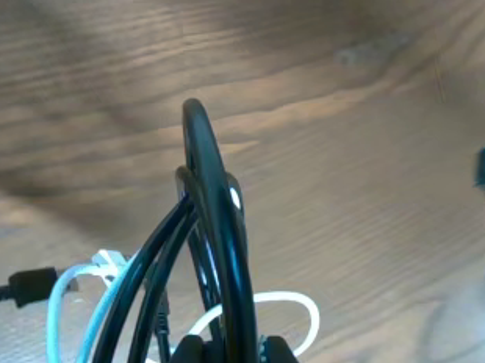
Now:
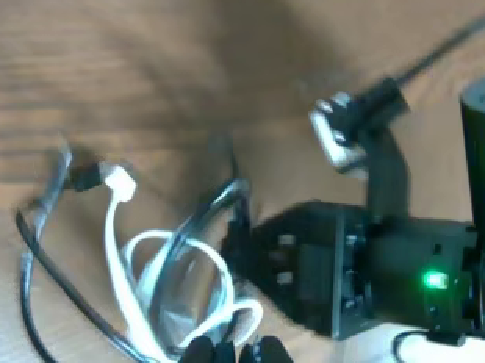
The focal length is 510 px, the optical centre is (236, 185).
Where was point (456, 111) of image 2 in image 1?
out of view
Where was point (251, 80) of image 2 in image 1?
[291, 57]
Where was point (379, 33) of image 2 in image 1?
out of view
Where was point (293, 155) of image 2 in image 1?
[348, 132]
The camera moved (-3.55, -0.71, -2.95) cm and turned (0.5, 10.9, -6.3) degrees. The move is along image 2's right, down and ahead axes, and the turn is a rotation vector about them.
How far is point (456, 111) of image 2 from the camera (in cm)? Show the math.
Same point in image 1: out of view, so can't triangulate
Depth by eye ≈ 62.5 cm
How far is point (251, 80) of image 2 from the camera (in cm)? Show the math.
Same point in image 1: (291, 57)
Lens distortion: small
Without the rotation = (291, 57) rotated by (-0.5, -10.9, 6.3) degrees = (207, 64)
Shift in x = 207 - 251 = -44 px
Pixels from centre = 207 - 236 = -29 px
Depth = (focal length × move right - pixels from centre × move ahead) / shift = (510 × (-3.55) - (-29) × (-2.95)) / (-44) = (-1810.5 - 85.55) / (-44) = -1896.05 / (-44) = 43.1 cm
